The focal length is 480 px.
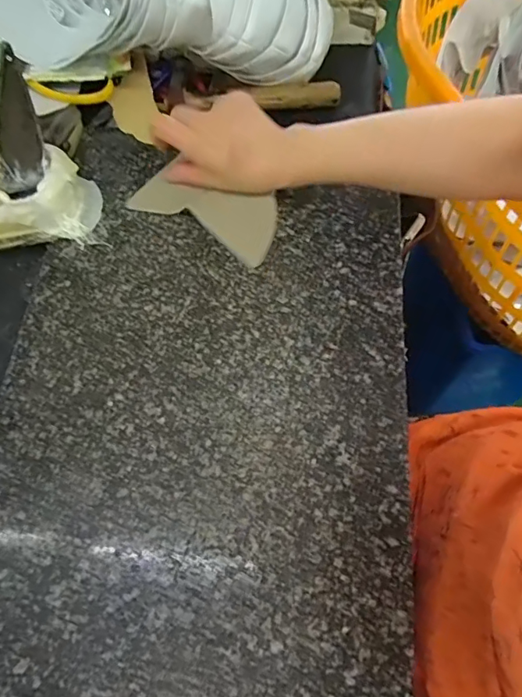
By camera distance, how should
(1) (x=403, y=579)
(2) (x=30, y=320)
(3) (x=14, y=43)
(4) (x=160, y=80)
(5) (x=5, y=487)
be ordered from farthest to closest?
(4) (x=160, y=80) → (3) (x=14, y=43) → (2) (x=30, y=320) → (5) (x=5, y=487) → (1) (x=403, y=579)

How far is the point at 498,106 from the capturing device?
0.341 m

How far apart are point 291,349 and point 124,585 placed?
0.228m

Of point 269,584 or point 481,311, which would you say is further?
point 481,311

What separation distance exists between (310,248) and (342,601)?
0.304 m

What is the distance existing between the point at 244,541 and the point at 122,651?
0.365 ft

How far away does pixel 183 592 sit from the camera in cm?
34.1

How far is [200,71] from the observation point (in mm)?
578

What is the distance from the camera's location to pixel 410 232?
55.3 cm

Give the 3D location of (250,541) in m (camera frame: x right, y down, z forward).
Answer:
(-0.008, 0.145, 0.354)

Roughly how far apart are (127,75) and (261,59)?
0.154 m

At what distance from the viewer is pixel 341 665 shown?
1.044 ft

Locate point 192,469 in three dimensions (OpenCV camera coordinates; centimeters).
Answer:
(-5.5, 9.7, 37.8)

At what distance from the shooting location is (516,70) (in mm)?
776

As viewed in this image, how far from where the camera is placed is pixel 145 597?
34.0 centimetres

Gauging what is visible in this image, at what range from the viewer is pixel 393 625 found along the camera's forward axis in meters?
0.327

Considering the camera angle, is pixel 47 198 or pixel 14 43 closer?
pixel 47 198

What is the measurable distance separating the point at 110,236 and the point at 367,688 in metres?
0.435

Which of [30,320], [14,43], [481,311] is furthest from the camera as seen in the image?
[481,311]

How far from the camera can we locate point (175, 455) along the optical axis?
1.258 feet

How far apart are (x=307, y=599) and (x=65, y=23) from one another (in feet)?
1.937

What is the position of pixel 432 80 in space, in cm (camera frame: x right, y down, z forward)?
(19.3, -30.2, 55.1)
